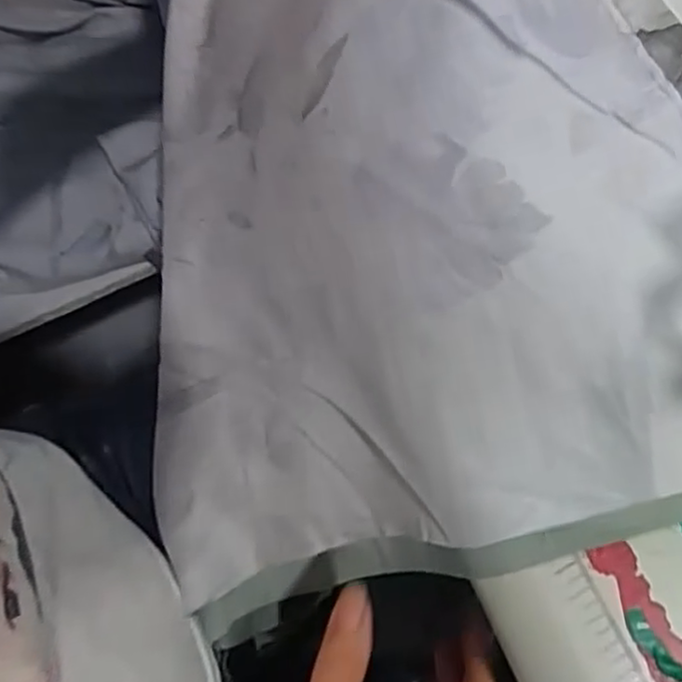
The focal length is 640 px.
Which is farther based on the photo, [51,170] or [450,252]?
[51,170]

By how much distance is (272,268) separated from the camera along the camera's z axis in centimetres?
37.9

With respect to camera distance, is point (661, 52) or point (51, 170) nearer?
point (661, 52)

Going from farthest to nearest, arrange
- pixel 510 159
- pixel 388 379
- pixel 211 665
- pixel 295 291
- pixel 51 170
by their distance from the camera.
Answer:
pixel 51 170 → pixel 211 665 → pixel 295 291 → pixel 388 379 → pixel 510 159

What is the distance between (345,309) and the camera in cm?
33.6

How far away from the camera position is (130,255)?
2.524ft

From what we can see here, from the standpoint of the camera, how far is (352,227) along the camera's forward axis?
1.043 ft

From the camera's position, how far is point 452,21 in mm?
303

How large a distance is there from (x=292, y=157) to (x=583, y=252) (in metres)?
0.171

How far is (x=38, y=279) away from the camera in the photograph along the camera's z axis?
2.538 feet

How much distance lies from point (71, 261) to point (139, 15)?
0.322 metres

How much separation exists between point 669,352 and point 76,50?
0.816m

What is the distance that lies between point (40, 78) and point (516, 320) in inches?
28.67

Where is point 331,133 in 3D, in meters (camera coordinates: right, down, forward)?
(-0.004, -0.109, 0.326)

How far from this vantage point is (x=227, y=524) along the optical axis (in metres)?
0.436

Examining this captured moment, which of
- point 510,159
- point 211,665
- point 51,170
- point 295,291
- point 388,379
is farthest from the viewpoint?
point 51,170

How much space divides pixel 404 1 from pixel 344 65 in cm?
4.7

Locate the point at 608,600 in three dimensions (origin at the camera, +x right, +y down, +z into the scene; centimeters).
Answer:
(10.8, 10.0, 26.4)

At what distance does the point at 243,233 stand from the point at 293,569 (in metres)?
0.196

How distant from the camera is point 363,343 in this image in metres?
0.329

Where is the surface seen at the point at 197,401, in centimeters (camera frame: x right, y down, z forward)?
(-8.3, 3.1, 43.6)

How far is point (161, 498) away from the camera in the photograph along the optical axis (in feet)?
1.441
